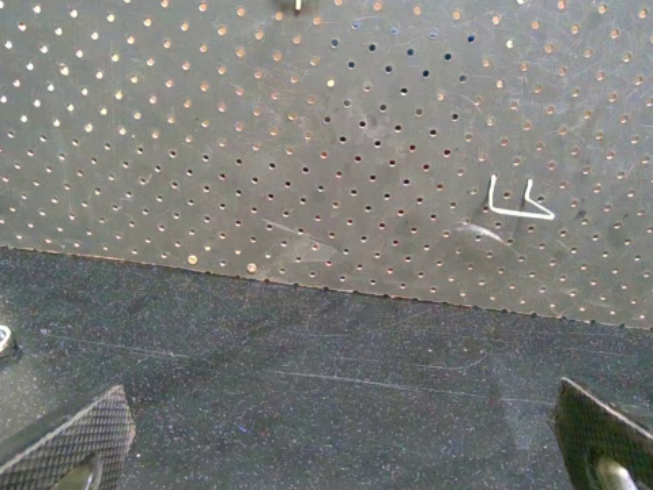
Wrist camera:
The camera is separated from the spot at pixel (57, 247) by 391 millimeters.
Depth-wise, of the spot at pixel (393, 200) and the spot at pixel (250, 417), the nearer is the spot at pixel (250, 417).
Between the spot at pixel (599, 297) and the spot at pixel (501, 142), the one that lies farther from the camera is the spot at pixel (599, 297).
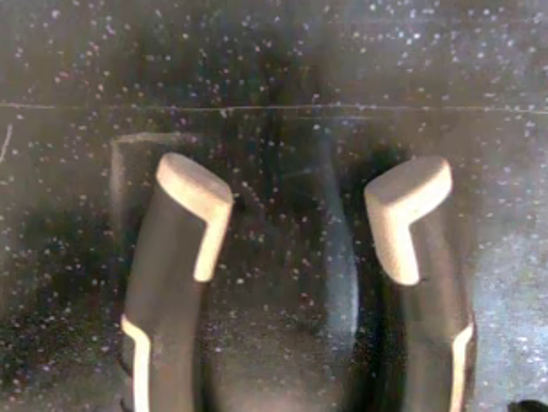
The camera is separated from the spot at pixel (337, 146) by 101 millimeters.
